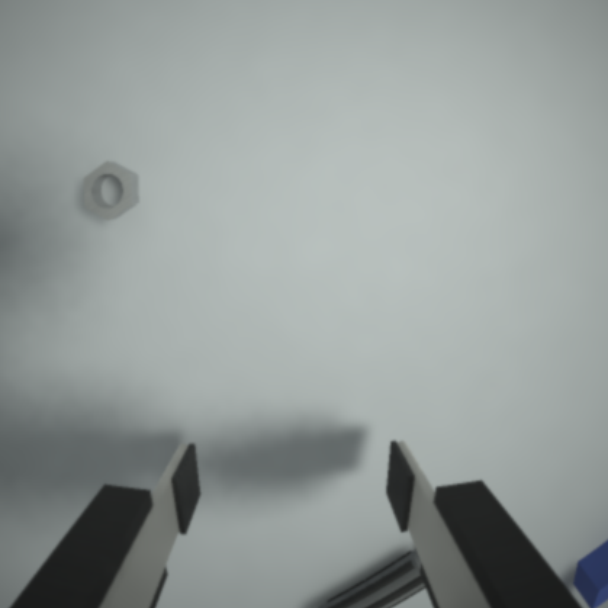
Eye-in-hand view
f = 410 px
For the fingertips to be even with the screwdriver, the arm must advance 1.9 centimeters.
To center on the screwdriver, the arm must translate right.
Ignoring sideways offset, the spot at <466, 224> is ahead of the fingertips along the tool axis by 0.6 centimeters.
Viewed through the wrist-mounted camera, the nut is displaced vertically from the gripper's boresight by 9.9 centimeters up.
